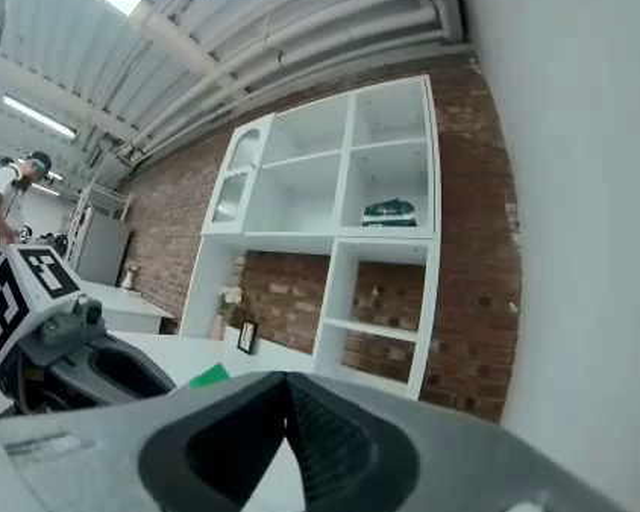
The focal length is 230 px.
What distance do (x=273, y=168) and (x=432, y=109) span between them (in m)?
0.683

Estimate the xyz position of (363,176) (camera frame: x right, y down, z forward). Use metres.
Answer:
(0.178, -0.319, 0.900)

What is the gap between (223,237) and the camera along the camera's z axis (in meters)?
1.029

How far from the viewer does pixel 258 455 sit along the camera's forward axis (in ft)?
0.250

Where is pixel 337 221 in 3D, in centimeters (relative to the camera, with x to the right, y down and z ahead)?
(5.7, -10.9, 73.0)

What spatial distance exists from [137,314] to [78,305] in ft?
5.097

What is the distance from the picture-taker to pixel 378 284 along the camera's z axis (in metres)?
0.944

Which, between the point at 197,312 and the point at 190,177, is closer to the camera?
the point at 197,312

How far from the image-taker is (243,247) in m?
1.209

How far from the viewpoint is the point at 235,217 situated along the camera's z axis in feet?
3.167

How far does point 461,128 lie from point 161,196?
288.3 cm

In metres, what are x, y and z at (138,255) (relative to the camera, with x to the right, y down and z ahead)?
(-2.078, -0.006, 2.163)

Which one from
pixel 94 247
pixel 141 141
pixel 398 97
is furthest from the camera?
pixel 141 141

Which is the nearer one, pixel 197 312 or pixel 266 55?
pixel 197 312

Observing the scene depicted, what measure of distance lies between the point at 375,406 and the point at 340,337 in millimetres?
758

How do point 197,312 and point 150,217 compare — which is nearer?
point 197,312

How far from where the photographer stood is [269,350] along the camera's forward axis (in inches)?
39.00

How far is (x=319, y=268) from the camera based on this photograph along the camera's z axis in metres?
1.092

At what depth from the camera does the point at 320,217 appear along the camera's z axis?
108.1cm

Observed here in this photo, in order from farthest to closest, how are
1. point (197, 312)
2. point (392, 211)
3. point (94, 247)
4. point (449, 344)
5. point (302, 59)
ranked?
point (94, 247) → point (302, 59) → point (197, 312) → point (449, 344) → point (392, 211)

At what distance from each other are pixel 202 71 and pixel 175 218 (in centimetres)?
145.9

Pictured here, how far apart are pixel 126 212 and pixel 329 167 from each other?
3571mm

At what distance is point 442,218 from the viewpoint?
2.968ft
